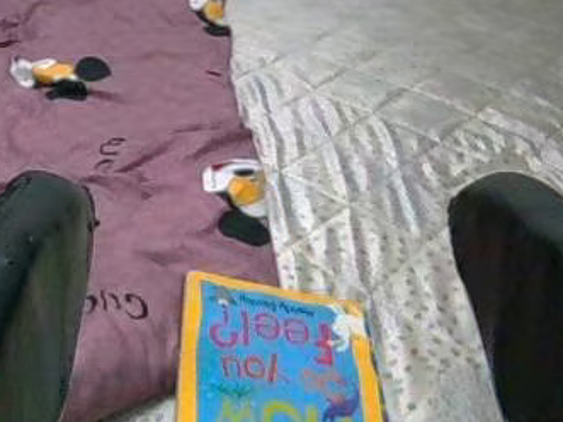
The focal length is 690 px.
**Question:** Tell me the distance between the camera and the surface at [19, 319].
A) 6.8 cm
B) 4.0 cm
**Answer:** A)

**Question:** Pick the farther one: the surface at [376, 273] or the surface at [97, 60].
A) the surface at [376, 273]
B) the surface at [97, 60]
**Answer:** B)

**Question:** How far off is the surface at [90, 85] from whoever took this picture?
A) 82.8 cm
B) 128.3 cm
**Answer:** A)

**Question:** What distance separates the surface at [437, 388] from the camera?
A) 56.1 cm
B) 107.9 cm
C) 29.2 cm
D) 15.2 cm
**Answer:** A)

**Question:** camera to the surface at [140, 339] distance pls
A) 147.6 cm
B) 49.5 cm
C) 85.5 cm
D) 28.6 cm
**Answer:** B)

**Question:** Estimate the distance between the camera and the surface at [448, 84].
A) 96.1 cm
B) 199.6 cm
**Answer:** A)

